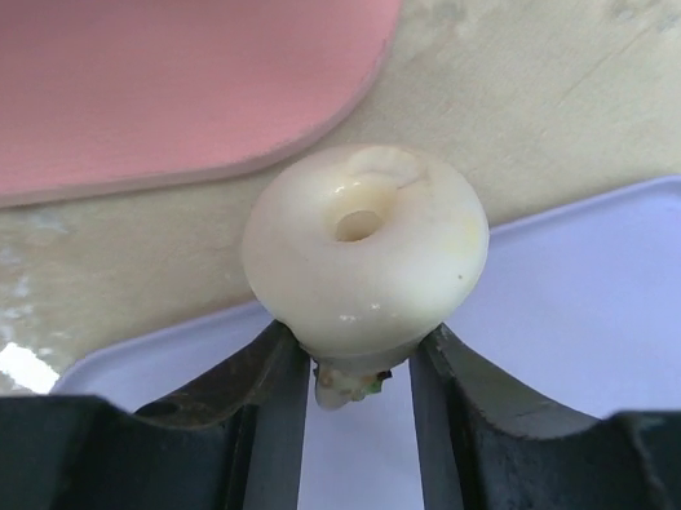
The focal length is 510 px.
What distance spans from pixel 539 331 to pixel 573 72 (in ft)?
0.40

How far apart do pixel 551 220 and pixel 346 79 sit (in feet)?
0.35

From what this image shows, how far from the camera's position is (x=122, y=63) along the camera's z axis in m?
0.19

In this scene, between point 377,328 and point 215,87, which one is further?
point 215,87

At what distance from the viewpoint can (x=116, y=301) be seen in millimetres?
209

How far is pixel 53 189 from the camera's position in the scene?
190 millimetres

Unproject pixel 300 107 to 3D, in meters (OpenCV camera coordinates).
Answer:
(-0.015, -0.056, 0.195)

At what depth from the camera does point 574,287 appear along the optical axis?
216 mm

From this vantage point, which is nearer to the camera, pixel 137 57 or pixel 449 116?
pixel 137 57

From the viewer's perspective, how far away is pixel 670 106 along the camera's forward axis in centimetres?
23.3

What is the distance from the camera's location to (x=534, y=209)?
22.2 cm

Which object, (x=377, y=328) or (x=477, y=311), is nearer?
(x=377, y=328)

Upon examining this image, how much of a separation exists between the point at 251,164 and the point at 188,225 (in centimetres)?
3.9

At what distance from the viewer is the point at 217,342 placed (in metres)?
0.21

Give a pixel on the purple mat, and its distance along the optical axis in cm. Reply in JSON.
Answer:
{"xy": [613, 310], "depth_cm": 21.5}

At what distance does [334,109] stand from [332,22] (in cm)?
3.5

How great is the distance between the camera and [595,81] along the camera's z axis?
23.3cm

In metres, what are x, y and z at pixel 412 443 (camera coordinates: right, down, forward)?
(0.029, 0.076, 0.205)
